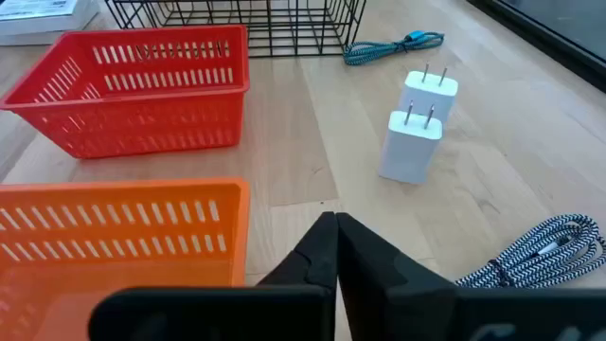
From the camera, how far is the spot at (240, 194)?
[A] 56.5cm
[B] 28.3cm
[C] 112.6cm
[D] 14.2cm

D

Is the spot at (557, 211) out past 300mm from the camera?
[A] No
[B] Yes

A

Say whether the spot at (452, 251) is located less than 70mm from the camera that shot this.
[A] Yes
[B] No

B

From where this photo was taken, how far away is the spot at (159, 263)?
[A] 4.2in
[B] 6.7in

B

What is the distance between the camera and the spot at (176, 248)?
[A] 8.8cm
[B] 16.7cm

B

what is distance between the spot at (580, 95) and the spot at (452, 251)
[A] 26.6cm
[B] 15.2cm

A

